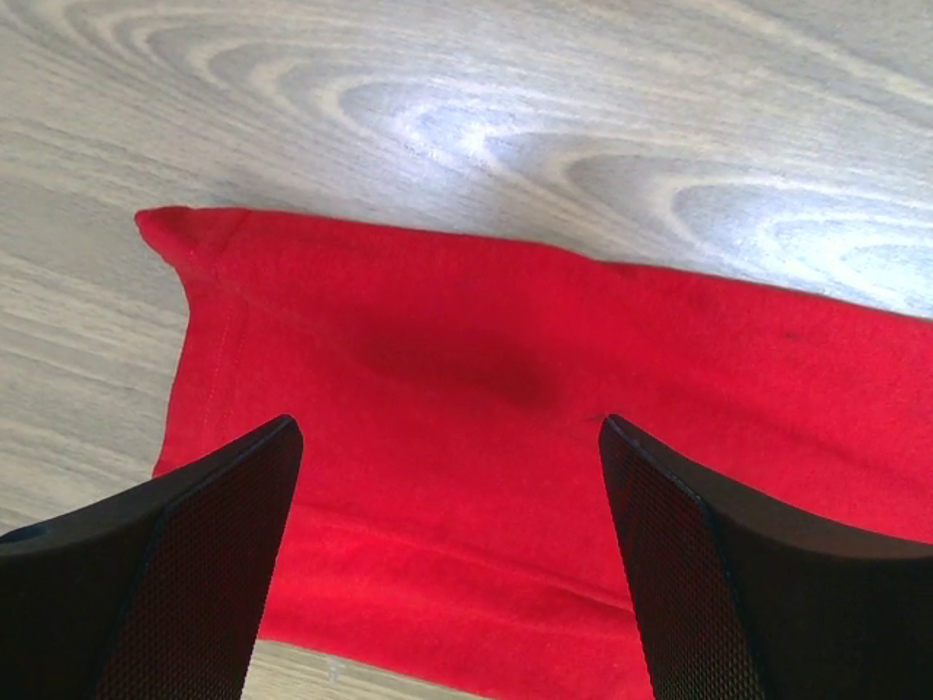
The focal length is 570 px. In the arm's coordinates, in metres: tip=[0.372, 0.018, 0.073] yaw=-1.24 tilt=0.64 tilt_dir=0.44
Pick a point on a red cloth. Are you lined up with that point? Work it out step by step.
Red cloth: pixel (448, 371)
Going straight down, the gripper lands at: (466, 373)
Gap right in the image ~ -0.007 m
Gap up in the image ~ 0.000 m
Image right, in the arm's axes = (cos(yaw), sin(yaw)) = (cos(-1.24), sin(-1.24)) = (0.325, -0.946)
Image up, in the arm's axes = (-sin(yaw), cos(yaw)) = (0.946, 0.325)
Move = gap right * image right + gap up * image up = -0.007 * (0.325, -0.946) + 0.000 * (0.946, 0.325) = (-0.002, 0.007) m
New position = tip + move = (0.372, 0.018) + (-0.002, 0.007) = (0.370, 0.025) m
Length of the move = sqrt((-0.002)**2 + 0.007**2) = 0.007 m
Lined up (within 0.02 m)? 0.007 < 0.02, so yes
